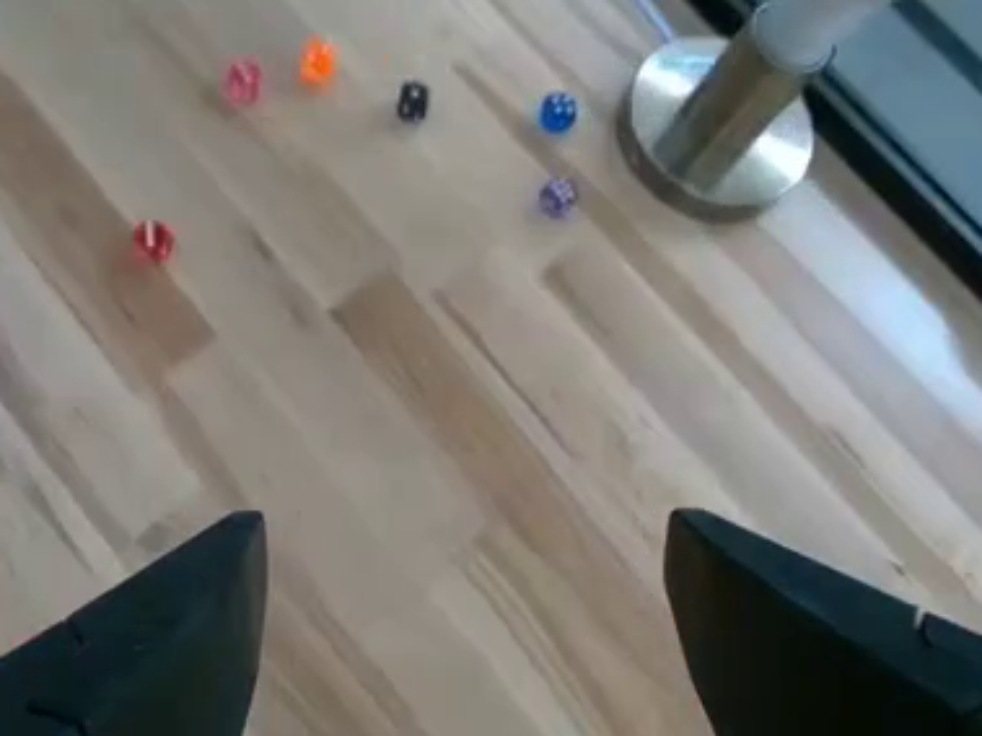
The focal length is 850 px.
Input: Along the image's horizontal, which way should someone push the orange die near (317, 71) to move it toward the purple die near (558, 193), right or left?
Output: Right.
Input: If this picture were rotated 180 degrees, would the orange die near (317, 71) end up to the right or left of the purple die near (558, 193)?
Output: Right.
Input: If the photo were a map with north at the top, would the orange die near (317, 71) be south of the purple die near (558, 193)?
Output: No.
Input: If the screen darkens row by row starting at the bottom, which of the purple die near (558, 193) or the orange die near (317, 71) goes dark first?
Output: The purple die.
